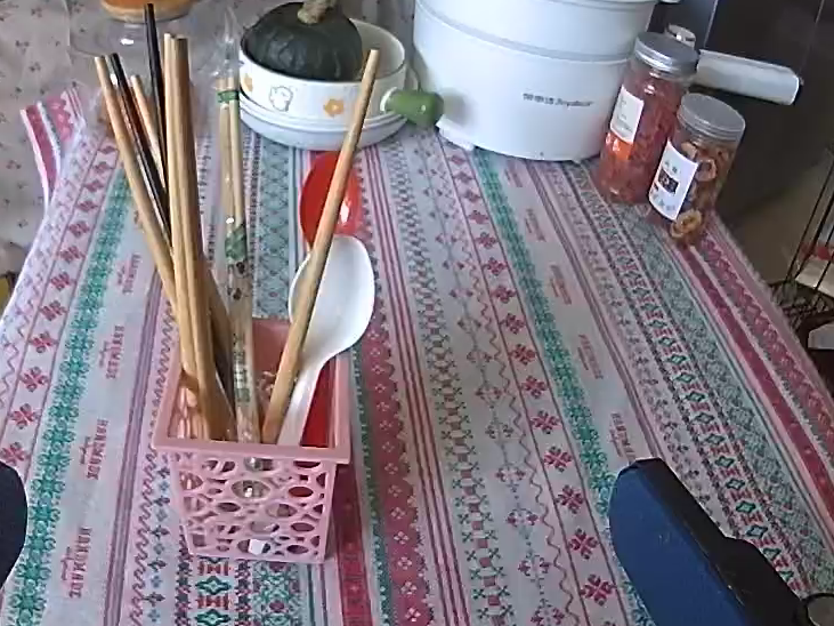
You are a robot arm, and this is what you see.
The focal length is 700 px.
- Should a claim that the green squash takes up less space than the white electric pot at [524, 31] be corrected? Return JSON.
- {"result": "no"}
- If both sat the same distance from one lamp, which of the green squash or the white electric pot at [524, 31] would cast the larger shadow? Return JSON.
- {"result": "the white electric pot"}
